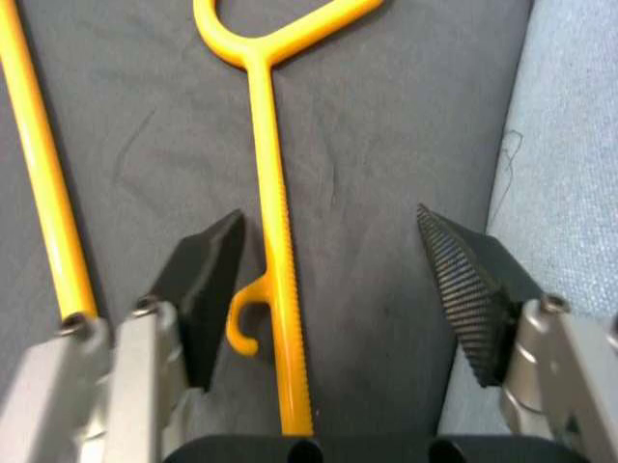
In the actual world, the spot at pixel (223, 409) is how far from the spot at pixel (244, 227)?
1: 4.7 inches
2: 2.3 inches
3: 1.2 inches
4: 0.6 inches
2
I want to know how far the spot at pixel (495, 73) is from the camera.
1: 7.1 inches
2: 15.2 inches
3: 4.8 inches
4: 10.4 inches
1
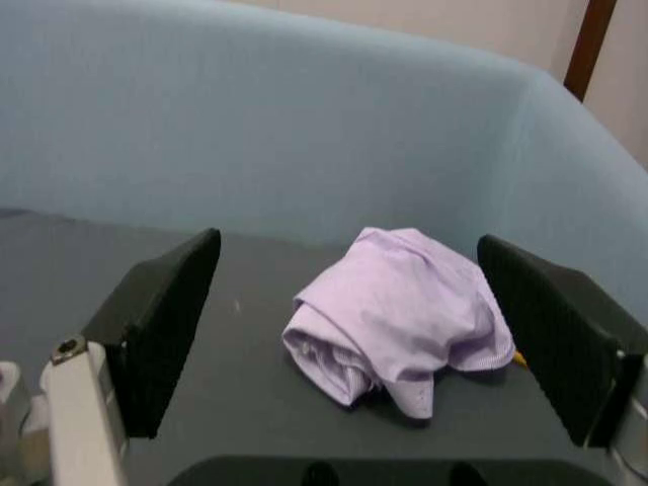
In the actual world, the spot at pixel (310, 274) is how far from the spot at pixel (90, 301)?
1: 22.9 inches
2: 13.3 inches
2
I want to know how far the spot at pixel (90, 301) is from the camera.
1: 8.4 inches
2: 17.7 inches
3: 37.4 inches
2
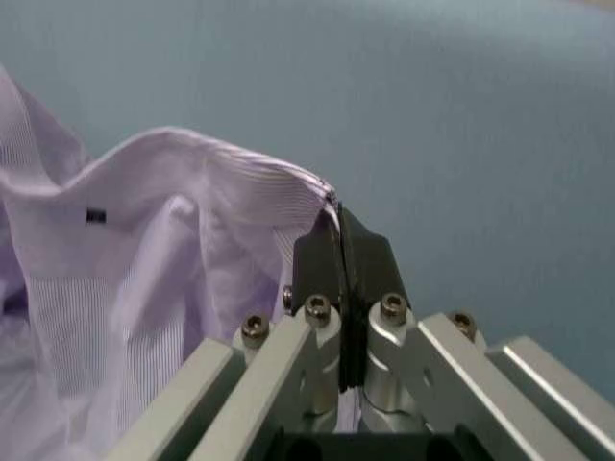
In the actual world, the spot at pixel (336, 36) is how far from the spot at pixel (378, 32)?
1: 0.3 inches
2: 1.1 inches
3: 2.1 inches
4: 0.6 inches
3
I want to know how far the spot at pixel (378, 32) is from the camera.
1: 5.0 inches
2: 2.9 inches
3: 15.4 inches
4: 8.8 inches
3
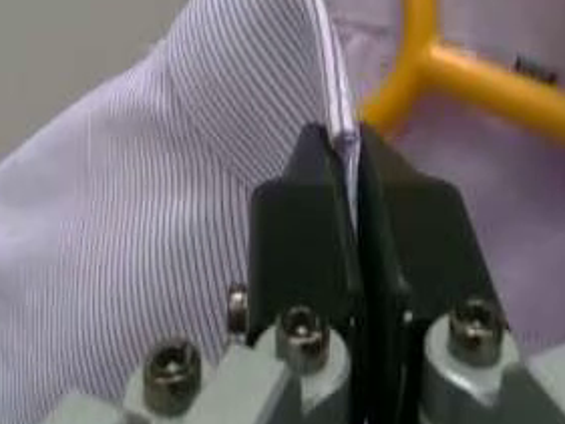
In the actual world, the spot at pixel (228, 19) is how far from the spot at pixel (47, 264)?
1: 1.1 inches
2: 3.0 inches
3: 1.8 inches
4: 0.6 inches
2
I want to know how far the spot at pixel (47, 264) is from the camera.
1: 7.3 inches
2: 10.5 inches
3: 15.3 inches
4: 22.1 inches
1
